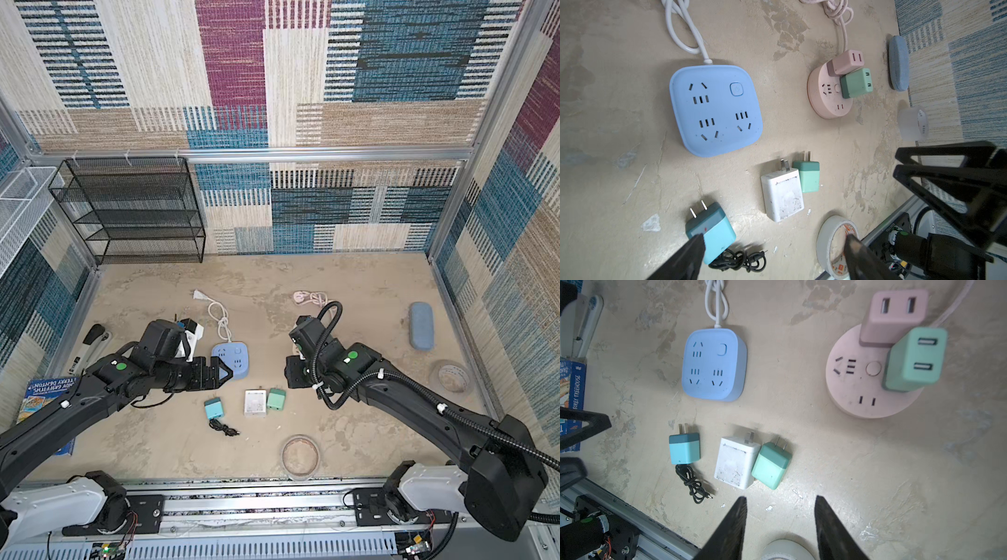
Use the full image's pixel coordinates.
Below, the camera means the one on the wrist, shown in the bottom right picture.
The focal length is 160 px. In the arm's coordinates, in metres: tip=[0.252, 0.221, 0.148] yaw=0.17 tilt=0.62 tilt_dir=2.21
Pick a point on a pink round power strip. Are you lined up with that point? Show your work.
Pink round power strip: at (863, 384)
Going straight down, the gripper lands at: (808, 465)
Offset right in the image ≈ 0.066 m
Offset up in the image ≈ 0.091 m
Image right, in the arm's axes = (cos(yaw), sin(yaw)) = (cos(0.17), sin(0.17)) = (0.986, 0.169)
Image up, in the arm's axes = (-sin(yaw), cos(yaw)) = (-0.169, 0.986)
Move = offset right · image right + offset up · image up = 0.066 · (0.986, 0.169) + 0.091 · (-0.169, 0.986) = (0.050, 0.101) m
Target = tip + move = (0.252, 0.221) + (0.050, 0.101) = (0.302, 0.322) m
Length of the move = √(0.050² + 0.101²) = 0.113 m
Lined up (within 0.02 m)? 0.113 ≥ 0.02, so no
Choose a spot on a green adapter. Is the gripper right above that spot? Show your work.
Green adapter: at (913, 358)
Going straight down, the gripper lands at: (808, 465)
Offset right in the image ≈ 0.094 m
Offset up in the image ≈ 0.097 m
Image right, in the arm's axes = (cos(yaw), sin(yaw)) = (cos(0.17), sin(0.17)) = (0.986, 0.169)
Image up, in the arm's axes = (-sin(yaw), cos(yaw)) = (-0.169, 0.986)
Move = offset right · image right + offset up · image up = 0.094 · (0.986, 0.169) + 0.097 · (-0.169, 0.986) = (0.076, 0.112) m
Target = tip + move = (0.252, 0.221) + (0.076, 0.112) = (0.328, 0.333) m
Length of the move = √(0.076² + 0.112²) = 0.135 m
Lined up (within 0.02 m)? 0.135 ≥ 0.02, so no
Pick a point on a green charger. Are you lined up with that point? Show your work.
Green charger: at (771, 464)
Going straight down, the gripper lands at: (808, 465)
Offset right in the image ≈ -0.043 m
Offset up in the image ≈ 0.003 m
Image right, in the arm's axes = (cos(yaw), sin(yaw)) = (cos(0.17), sin(0.17)) = (0.986, 0.169)
Image up, in the arm's axes = (-sin(yaw), cos(yaw)) = (-0.169, 0.986)
Move = offset right · image right + offset up · image up = -0.043 · (0.986, 0.169) + 0.003 · (-0.169, 0.986) = (-0.043, -0.004) m
Target = tip + move = (0.252, 0.221) + (-0.043, -0.004) = (0.209, 0.217) m
Length of the move = √((-0.043)² + (-0.004)²) = 0.043 m
Lined up (within 0.02 m)? 0.043 ≥ 0.02, so no
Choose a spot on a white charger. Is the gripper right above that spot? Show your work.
White charger: at (735, 462)
Going straight down, the gripper lands at: (808, 465)
Offset right in the image ≈ -0.094 m
Offset up in the image ≈ 0.004 m
Image right, in the arm's axes = (cos(yaw), sin(yaw)) = (cos(0.17), sin(0.17)) = (0.986, 0.169)
Image up, in the arm's axes = (-sin(yaw), cos(yaw)) = (-0.169, 0.986)
Move = offset right · image right + offset up · image up = -0.094 · (0.986, 0.169) + 0.004 · (-0.169, 0.986) = (-0.093, -0.012) m
Target = tip + move = (0.252, 0.221) + (-0.093, -0.012) = (0.159, 0.209) m
Length of the move = √((-0.093)² + (-0.012)²) = 0.094 m
Lined up (within 0.02 m)? 0.094 ≥ 0.02, so no
